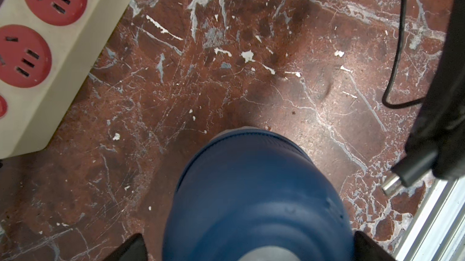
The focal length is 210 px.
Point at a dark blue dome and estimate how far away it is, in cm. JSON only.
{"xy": [255, 204], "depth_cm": 7.2}
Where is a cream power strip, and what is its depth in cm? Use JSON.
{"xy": [17, 55], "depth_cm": 13.0}
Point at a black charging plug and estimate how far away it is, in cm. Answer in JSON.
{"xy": [399, 177], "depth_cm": 7.2}
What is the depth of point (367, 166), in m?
0.198
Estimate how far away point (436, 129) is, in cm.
6.9
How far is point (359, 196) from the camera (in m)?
0.201
